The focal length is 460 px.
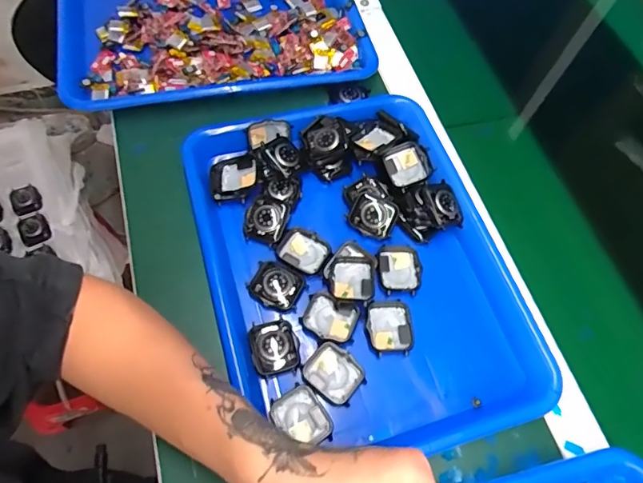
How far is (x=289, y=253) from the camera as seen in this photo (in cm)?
41.7

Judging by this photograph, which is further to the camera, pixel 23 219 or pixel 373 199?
pixel 23 219

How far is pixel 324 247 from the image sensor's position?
421 millimetres

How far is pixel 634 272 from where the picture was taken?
909 mm

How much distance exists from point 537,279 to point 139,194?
87.8 centimetres

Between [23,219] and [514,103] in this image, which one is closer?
[23,219]

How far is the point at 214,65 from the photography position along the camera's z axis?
0.498 meters

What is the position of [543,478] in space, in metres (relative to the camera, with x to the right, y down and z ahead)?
(0.160, 0.171, 0.333)

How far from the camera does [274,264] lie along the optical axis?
411 mm

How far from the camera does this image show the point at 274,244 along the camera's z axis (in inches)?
16.39

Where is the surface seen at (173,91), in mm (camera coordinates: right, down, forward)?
(-148, -150, 463)

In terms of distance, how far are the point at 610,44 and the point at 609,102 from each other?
0.363ft

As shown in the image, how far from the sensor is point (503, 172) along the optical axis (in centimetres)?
102.9

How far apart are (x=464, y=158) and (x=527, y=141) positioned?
0.133m

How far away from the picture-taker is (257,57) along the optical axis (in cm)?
51.4

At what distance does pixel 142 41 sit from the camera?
51.2 centimetres

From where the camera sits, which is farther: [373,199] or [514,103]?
[514,103]

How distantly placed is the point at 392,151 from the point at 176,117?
222 mm

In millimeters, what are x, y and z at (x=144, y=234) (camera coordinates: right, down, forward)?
(-197, -8, 515)

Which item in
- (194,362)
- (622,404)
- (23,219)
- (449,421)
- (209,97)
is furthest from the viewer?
(622,404)

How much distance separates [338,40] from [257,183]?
0.692 ft

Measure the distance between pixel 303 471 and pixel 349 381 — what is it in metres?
0.129

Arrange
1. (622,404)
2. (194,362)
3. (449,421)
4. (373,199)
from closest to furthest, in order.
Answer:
(194,362)
(449,421)
(373,199)
(622,404)
